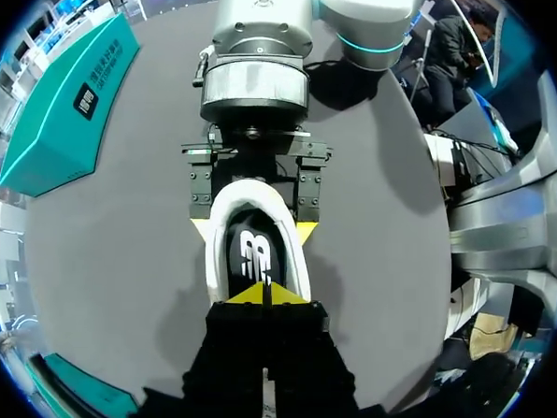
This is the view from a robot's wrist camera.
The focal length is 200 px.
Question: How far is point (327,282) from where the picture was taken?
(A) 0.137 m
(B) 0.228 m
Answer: (B)

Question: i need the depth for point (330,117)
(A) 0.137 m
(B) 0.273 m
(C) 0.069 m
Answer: (B)

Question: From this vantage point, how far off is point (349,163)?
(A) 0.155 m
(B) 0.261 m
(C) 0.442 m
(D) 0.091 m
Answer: (B)

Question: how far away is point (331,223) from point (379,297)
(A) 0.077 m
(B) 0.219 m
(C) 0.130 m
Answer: (C)

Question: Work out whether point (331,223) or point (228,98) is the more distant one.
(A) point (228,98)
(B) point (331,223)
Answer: (B)

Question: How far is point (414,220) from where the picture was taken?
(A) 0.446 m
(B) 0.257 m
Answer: (B)

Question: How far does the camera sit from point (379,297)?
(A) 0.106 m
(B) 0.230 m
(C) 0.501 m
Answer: (B)

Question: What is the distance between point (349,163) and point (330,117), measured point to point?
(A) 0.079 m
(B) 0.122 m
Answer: (A)

